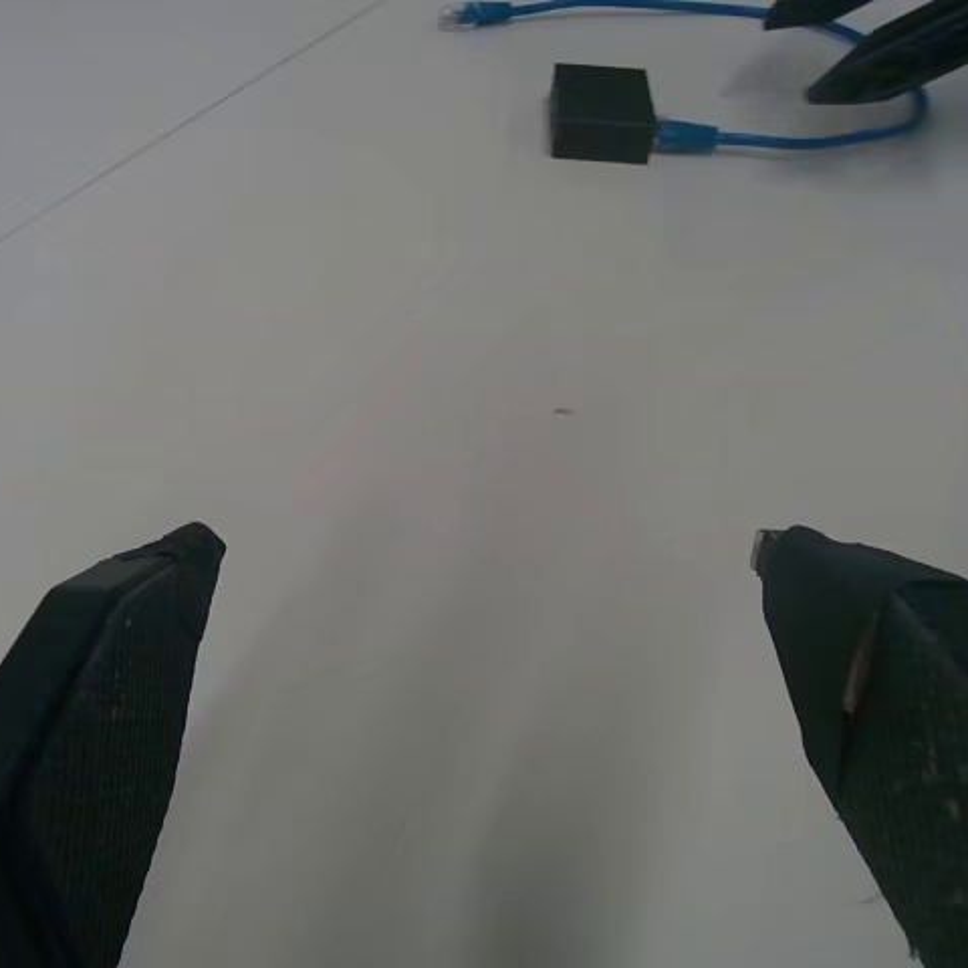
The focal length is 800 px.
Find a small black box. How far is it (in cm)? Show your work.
Location: (603, 109)
Edge pixels: (548, 109), (655, 117)
Apparent span = sqrt((655 - 548)^2 + (117 - 109)^2) = 107 px
Real span: about 4.4 cm
Distance = focal length * real span / apparent span = 800 * 4.4 / 107 = 32.9 cm
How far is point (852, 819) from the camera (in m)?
0.078
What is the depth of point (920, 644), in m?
0.068
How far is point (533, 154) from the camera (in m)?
0.343
